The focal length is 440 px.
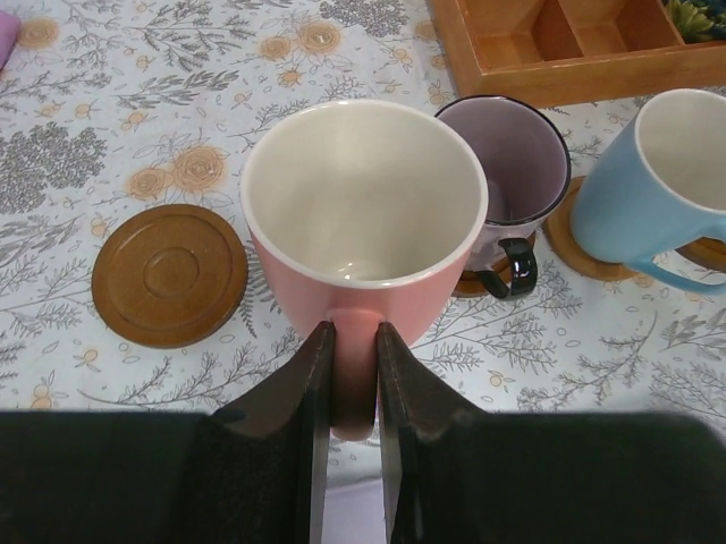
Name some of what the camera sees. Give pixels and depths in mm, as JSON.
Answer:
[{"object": "pink cup", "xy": [361, 217], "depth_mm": 203}, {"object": "dark bare coaster", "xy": [171, 273], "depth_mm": 318}, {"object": "mauve cup", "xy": [509, 170], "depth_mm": 310}]

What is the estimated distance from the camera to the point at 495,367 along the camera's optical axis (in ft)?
1.008

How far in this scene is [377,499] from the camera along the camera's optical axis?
0.274 meters

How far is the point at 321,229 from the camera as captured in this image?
0.656ft

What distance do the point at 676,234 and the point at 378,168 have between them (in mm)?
191

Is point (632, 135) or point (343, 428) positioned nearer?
point (343, 428)

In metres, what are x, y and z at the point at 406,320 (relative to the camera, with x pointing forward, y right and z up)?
(0.147, 0.014, -0.014)

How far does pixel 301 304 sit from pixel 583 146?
0.330 m

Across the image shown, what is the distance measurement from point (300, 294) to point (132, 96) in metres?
0.342

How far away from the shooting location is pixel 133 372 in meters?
0.299

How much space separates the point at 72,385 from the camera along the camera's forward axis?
295 mm

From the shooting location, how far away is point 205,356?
304mm

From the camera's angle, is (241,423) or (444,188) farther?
(444,188)

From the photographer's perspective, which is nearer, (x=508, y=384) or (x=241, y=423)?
(x=241, y=423)

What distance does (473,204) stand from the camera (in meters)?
0.150

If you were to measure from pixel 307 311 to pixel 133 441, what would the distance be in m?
0.114

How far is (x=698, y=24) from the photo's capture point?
1.142ft

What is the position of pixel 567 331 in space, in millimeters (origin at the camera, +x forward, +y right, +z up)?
(317, 146, -39)
